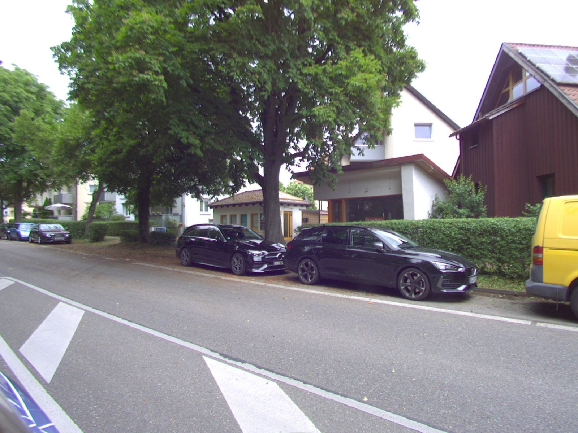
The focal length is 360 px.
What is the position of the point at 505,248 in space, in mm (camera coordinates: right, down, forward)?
(5096, 736, 8282)

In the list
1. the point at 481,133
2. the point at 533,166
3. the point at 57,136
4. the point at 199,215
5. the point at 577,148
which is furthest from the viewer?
the point at 199,215

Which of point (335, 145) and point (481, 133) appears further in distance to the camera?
point (481, 133)

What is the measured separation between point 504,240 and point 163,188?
20579mm

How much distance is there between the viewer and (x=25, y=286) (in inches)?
334

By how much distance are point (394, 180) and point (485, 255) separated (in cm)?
780

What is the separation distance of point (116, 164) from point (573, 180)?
61.3 feet

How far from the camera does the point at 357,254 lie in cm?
767

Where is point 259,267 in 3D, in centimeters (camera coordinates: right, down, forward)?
(-79, 136, 993)

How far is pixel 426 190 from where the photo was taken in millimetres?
15867

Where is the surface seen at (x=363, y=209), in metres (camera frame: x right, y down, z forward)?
(4.69, -0.45, 22.40)

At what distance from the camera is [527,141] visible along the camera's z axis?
14.6 m

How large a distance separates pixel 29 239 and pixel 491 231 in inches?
1160

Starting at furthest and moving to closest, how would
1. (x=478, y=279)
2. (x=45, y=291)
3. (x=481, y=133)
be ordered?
(x=481, y=133)
(x=45, y=291)
(x=478, y=279)

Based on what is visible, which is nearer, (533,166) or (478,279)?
(478,279)

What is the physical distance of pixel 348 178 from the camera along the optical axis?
1743cm

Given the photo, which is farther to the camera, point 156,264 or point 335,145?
point 156,264

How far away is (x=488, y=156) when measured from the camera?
1497 cm

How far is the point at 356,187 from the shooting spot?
17233 mm

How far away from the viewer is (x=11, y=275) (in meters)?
10.3

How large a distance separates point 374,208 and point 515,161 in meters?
8.59

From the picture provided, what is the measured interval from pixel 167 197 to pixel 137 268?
1043 centimetres

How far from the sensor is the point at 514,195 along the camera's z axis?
14.5 metres
